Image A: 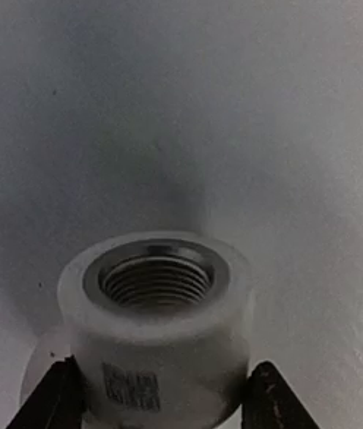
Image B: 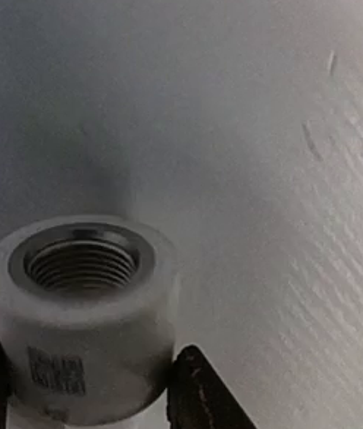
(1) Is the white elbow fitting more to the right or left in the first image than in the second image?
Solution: right
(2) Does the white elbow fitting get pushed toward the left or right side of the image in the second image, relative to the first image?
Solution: left
